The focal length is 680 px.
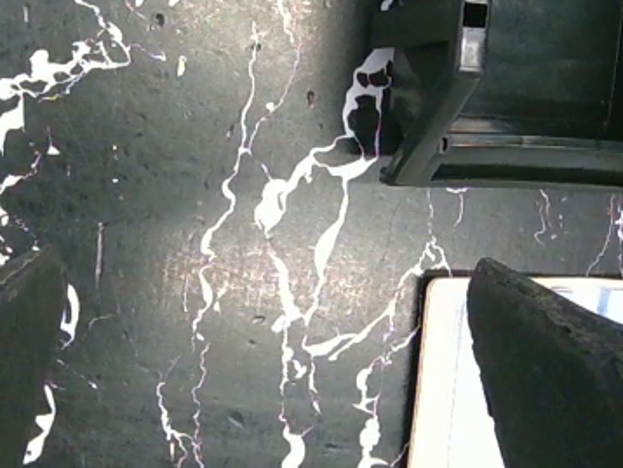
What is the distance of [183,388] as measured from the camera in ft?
0.907

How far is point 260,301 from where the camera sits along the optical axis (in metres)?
0.276

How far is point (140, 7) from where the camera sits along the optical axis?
241 millimetres

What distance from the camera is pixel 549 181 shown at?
0.262 meters

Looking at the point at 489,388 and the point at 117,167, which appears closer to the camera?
the point at 489,388

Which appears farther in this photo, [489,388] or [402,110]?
[402,110]

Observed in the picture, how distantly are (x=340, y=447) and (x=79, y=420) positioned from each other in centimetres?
10.9

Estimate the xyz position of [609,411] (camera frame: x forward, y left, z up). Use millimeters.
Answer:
(91, -38, -22)

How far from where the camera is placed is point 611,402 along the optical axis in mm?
90

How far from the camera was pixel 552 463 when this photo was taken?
10.9 cm

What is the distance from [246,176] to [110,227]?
55mm

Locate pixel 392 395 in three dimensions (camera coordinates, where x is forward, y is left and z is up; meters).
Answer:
(0.300, -0.034, -0.069)

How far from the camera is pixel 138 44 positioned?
243 millimetres

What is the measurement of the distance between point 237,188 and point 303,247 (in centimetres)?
3.6

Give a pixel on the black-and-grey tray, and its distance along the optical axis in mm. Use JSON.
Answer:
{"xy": [545, 162], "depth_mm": 252}

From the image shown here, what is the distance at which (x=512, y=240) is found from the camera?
0.977 ft

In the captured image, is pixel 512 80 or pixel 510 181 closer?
pixel 510 181

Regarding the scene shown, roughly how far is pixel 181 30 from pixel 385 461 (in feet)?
0.658
